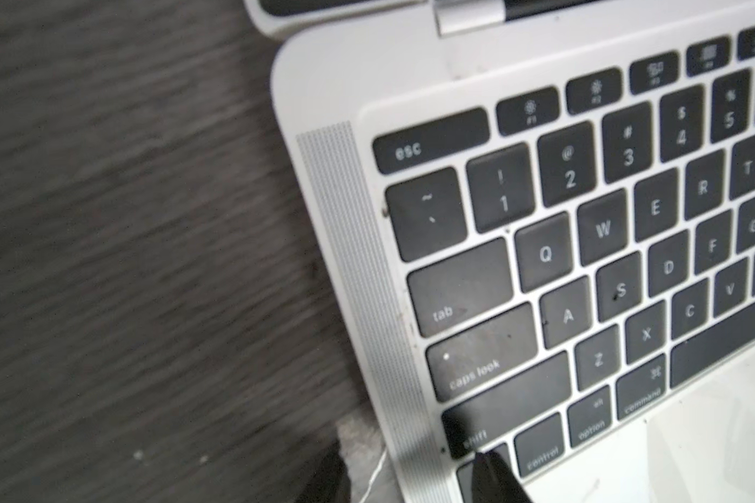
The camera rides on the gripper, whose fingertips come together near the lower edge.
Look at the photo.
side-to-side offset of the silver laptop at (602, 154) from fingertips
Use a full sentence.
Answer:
Relative to the jaws, the side-to-side position of the silver laptop at (602, 154) is 4.9 cm right.
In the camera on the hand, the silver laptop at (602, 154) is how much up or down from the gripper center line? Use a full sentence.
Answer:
The vertical component of the silver laptop at (602, 154)'s offset from the gripper axis, in the wrist image, is 7.1 cm up.
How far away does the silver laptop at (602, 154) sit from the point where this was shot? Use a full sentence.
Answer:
The silver laptop at (602, 154) has a depth from the camera of 9.1 cm.
